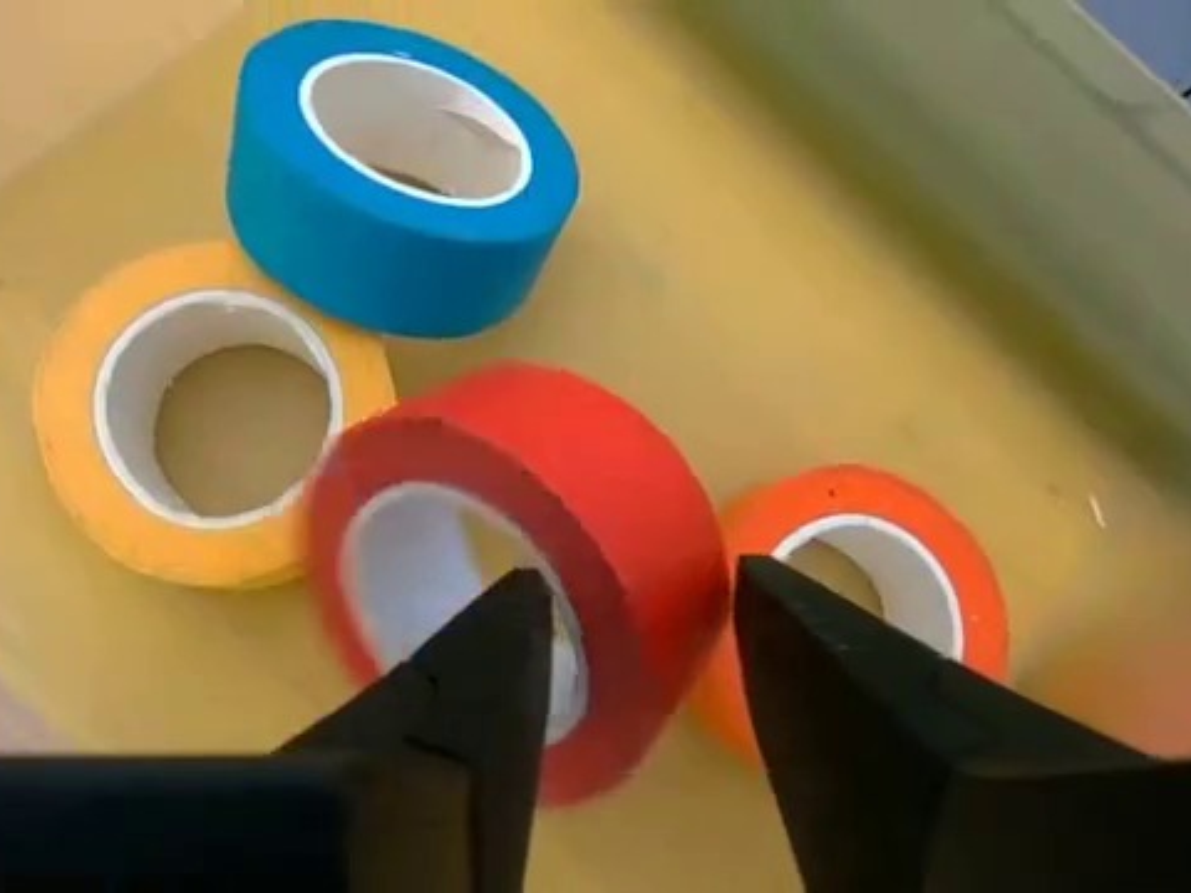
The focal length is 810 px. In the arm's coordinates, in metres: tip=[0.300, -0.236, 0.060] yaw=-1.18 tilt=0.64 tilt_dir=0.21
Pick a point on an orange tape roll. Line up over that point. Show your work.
Orange tape roll: pixel (844, 507)
Where the gripper would land: (641, 590)
Offset right in the picture ≈ 0.046 m
Offset up in the picture ≈ 0.019 m
Picture right, in the arm's axes = (cos(yaw), sin(yaw)) = (cos(-1.18), sin(-1.18)) = (0.381, -0.925)
Picture up, in the arm's axes = (-sin(yaw), cos(yaw)) = (0.925, 0.381)
Move = offset right · picture right + offset up · picture up = 0.046 · (0.381, -0.925) + 0.019 · (0.925, 0.381) = (0.035, -0.035) m
Target = tip + move = (0.300, -0.236) + (0.035, -0.035) = (0.335, -0.271) m
Length of the move = √(0.035² + (-0.035)²) = 0.049 m
Lined up before moving (within 0.02 m)? 0.049 ≥ 0.02, so no
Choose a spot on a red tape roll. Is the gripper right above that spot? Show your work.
Red tape roll: pixel (524, 447)
Where the gripper would land: (641, 590)
Offset right in the picture ≈ -0.018 m
Offset up in the picture ≈ 0.015 m
Picture right, in the arm's axes = (cos(yaw), sin(yaw)) = (cos(-1.18), sin(-1.18)) = (0.381, -0.925)
Picture up, in the arm's axes = (-sin(yaw), cos(yaw)) = (0.925, 0.381)
Move = offset right · picture right + offset up · picture up = -0.018 · (0.381, -0.925) + 0.015 · (0.925, 0.381) = (0.007, 0.022) m
Target = tip + move = (0.300, -0.236) + (0.007, 0.022) = (0.307, -0.214) m
Length of the move = √(0.007² + 0.022²) = 0.023 m
Lined up (within 0.02 m)? 0.023 ≥ 0.02, so no
